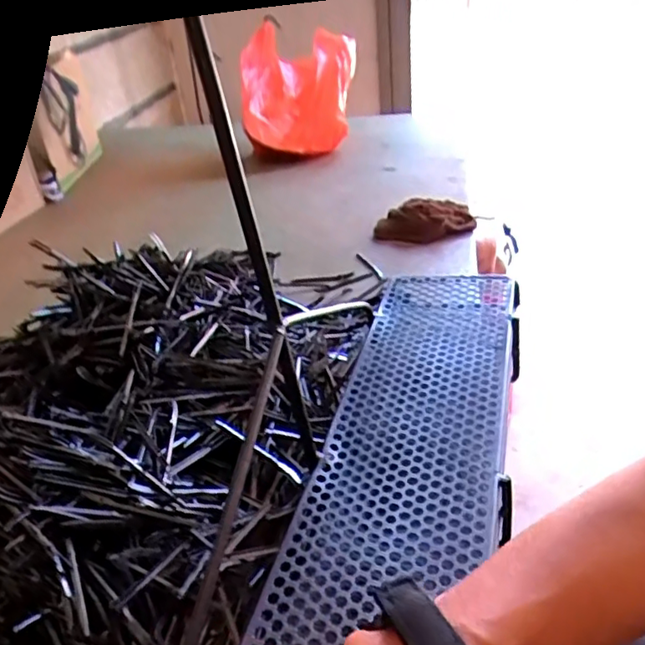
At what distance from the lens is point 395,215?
0.933 metres

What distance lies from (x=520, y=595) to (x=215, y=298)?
47.7 centimetres

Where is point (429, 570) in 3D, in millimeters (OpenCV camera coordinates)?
(69, 161, 398)

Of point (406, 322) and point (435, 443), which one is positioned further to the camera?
point (406, 322)

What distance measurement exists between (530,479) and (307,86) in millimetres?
934

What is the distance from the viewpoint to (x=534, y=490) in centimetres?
127.2

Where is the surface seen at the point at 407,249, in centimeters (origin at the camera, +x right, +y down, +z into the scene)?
(12.5, -10.8, 90.1)

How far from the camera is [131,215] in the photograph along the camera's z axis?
48.94 inches

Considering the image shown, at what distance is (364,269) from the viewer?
0.874 m

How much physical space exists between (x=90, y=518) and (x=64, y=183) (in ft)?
3.293

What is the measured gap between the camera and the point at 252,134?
1.218 meters

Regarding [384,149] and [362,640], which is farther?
[384,149]

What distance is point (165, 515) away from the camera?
463 millimetres

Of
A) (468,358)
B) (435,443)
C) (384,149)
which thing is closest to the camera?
(435,443)

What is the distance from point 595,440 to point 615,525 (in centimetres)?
95.8

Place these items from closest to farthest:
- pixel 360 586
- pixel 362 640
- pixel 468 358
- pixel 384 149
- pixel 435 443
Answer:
pixel 362 640, pixel 360 586, pixel 435 443, pixel 468 358, pixel 384 149

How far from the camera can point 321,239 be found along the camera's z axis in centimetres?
95.8

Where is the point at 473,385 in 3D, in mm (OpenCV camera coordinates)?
(134, 56, 546)

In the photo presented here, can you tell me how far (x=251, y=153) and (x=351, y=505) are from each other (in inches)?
37.11

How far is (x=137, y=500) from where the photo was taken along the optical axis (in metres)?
0.462

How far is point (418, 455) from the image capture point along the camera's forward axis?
0.487m

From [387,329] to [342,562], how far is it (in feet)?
0.913

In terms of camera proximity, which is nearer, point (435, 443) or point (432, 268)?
point (435, 443)
